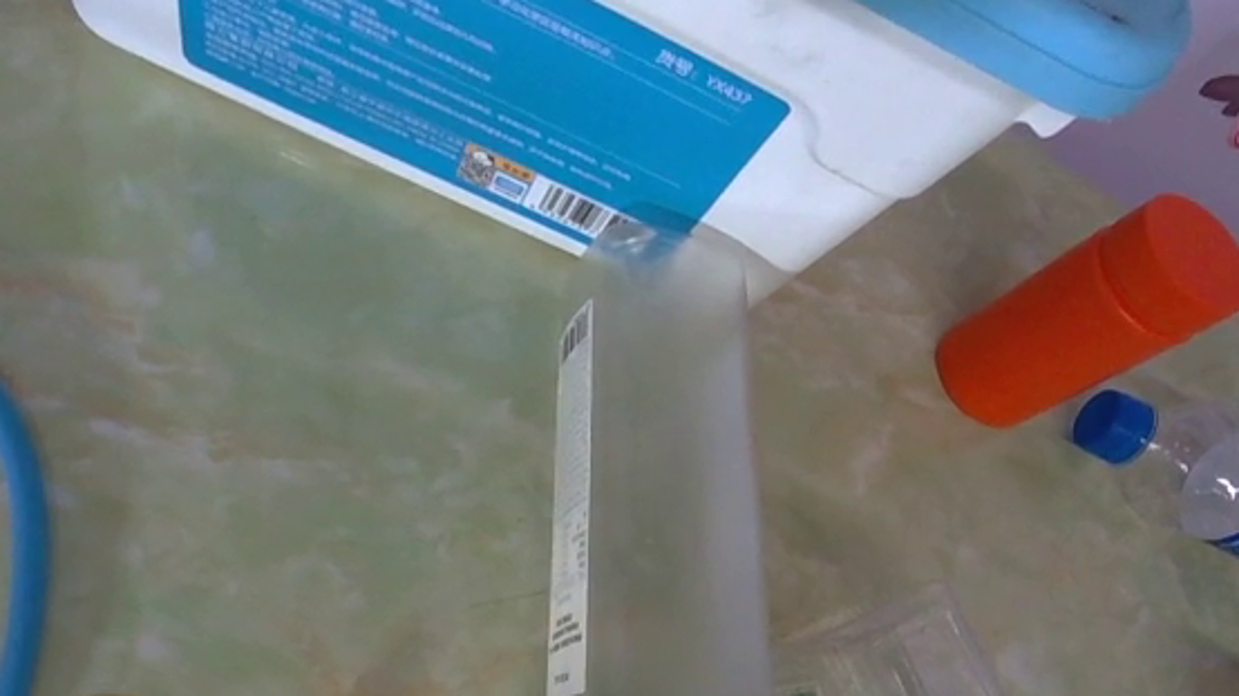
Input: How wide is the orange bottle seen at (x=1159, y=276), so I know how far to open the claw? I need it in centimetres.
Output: roughly 5.0 cm
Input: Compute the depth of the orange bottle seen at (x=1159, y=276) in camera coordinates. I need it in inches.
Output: roughly 12.0 in
